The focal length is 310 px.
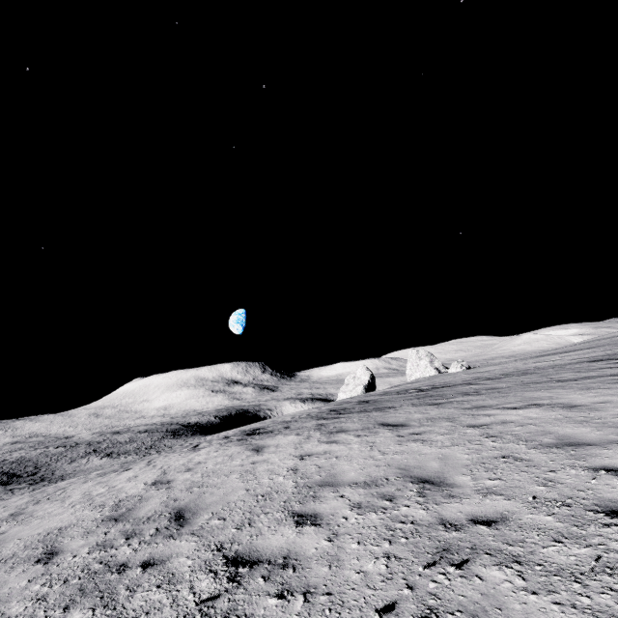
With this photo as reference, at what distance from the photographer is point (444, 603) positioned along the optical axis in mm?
2475

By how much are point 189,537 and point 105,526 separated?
238 cm

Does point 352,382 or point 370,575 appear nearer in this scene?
point 370,575

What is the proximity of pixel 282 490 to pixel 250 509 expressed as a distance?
2.49 ft

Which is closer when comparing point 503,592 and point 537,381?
point 503,592

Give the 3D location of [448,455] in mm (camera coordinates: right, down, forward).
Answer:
(2540, 2663, 5625)

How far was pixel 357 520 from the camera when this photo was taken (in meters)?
4.02

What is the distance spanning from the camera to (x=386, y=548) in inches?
130

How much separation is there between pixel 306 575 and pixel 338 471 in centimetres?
291

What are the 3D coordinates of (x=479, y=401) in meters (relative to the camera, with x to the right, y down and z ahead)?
(5.46, 2.95, 9.90)

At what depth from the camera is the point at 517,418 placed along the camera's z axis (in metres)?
7.05

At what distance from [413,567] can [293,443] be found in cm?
654

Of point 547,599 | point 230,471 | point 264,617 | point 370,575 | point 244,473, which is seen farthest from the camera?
point 230,471

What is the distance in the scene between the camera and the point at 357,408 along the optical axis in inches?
561

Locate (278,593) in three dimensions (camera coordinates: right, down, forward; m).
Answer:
(-0.29, 2.70, 2.94)

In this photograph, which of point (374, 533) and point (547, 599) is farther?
point (374, 533)

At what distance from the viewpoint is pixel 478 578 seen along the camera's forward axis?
266 cm

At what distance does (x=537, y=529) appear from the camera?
3.14 m

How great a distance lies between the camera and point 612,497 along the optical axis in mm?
3404

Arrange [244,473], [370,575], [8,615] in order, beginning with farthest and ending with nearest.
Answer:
[244,473], [8,615], [370,575]

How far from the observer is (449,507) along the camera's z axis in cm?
389

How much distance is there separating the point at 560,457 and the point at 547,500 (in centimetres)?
143

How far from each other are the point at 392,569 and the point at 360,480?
237 cm
